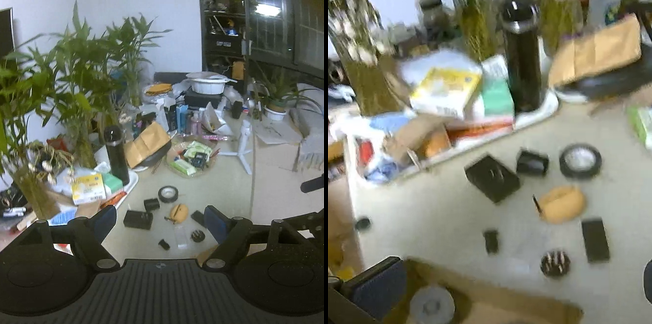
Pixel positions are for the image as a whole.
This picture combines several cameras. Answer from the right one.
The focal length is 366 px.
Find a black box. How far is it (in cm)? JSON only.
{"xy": [493, 178], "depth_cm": 58.1}
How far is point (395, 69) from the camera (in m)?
0.744
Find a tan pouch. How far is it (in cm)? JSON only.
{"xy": [562, 203], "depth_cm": 52.4}
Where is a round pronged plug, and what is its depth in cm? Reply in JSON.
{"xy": [556, 263], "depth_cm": 47.9}
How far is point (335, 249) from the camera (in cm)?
102.6
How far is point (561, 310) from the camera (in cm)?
39.5
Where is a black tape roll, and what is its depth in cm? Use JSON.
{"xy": [580, 162], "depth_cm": 62.2}
